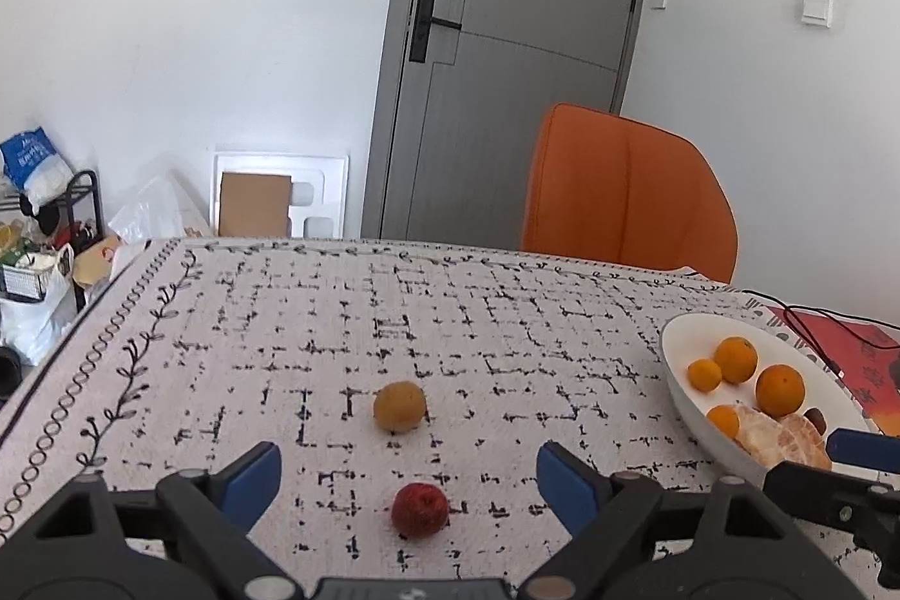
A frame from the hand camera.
To grasp the round brownish-yellow fruit at column 400, row 404, the gripper must open about 2.7 centimeters.
The camera's distance to the small round orange at column 704, row 372 comes out to 30.2 centimeters.
The real-world distance between the round brownish-yellow fruit at column 400, row 404 and the small red fruit at column 421, row 506 is approximately 6.2 centimeters.
The camera depth at the round brownish-yellow fruit at column 400, row 404 is 23.7 centimeters.
